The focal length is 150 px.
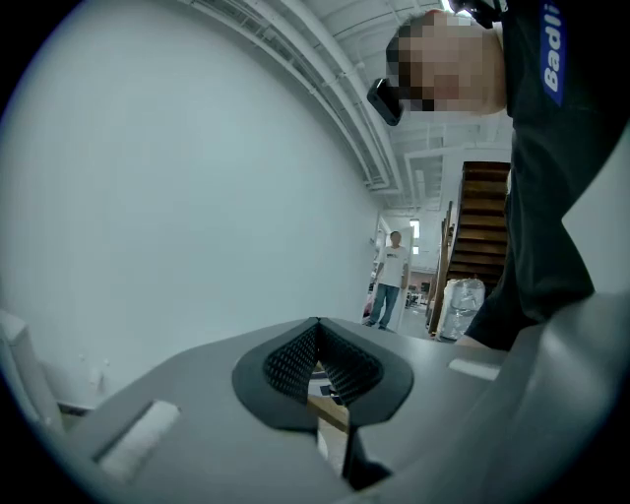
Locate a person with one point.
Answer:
[391, 277]

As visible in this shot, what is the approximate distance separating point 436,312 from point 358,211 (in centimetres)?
230.0

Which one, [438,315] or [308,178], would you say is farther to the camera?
[438,315]

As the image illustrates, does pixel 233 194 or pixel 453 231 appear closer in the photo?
pixel 233 194

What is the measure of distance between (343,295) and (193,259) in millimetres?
1498

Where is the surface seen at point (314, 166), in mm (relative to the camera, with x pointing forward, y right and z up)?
(1129, -14, 665)

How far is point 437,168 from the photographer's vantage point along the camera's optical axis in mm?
1532

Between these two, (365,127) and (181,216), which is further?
(365,127)

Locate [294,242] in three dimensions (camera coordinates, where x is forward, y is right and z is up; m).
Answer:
(1.040, -0.151, 0.037)

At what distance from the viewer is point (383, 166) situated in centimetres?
150.1

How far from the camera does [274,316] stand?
941 millimetres

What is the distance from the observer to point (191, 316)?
21.65 inches

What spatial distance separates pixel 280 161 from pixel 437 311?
10.429ft

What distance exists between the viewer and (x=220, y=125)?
55.5cm

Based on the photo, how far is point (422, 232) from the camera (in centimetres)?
324.4

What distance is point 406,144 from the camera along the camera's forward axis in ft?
4.552

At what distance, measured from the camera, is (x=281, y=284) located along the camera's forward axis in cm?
97.3

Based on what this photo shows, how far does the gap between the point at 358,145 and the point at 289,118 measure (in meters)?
1.023
